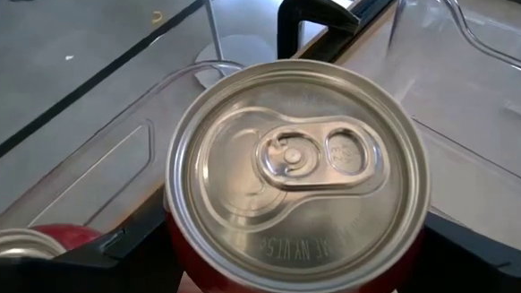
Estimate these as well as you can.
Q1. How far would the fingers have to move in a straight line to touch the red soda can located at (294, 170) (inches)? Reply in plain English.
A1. Close to 2.0 in.

